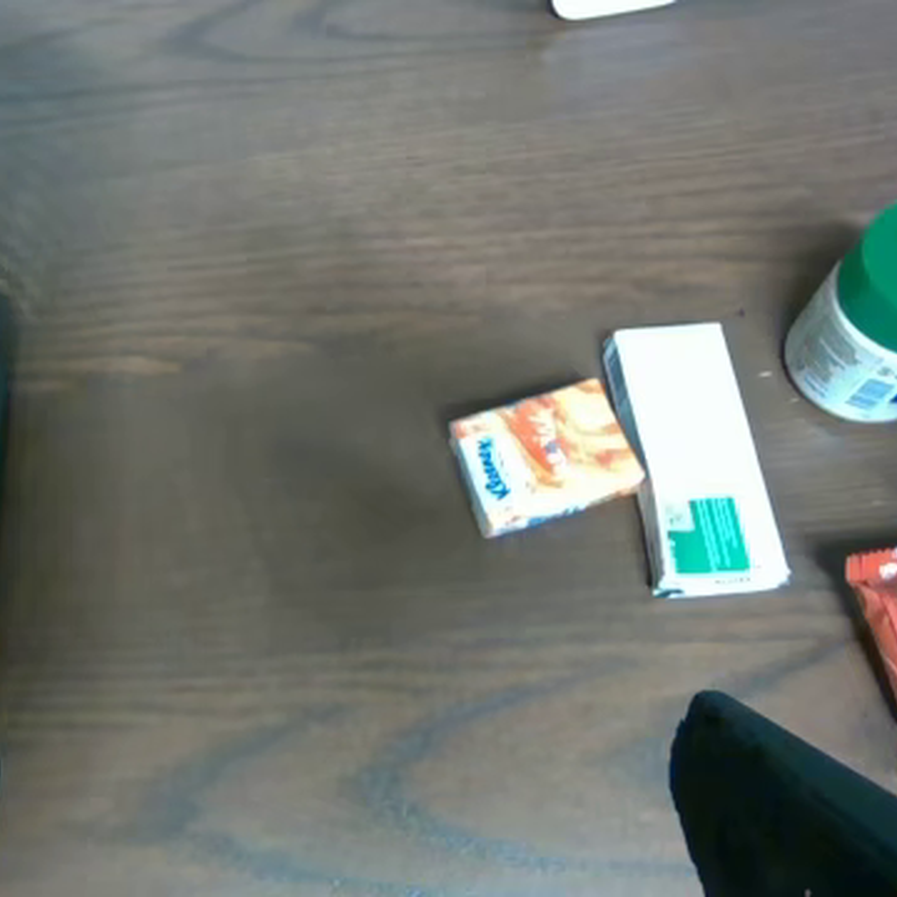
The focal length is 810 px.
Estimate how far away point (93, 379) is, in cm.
43.8
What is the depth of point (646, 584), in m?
0.36
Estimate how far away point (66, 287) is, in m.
0.47
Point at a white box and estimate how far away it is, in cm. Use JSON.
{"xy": [716, 556], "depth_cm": 34.0}
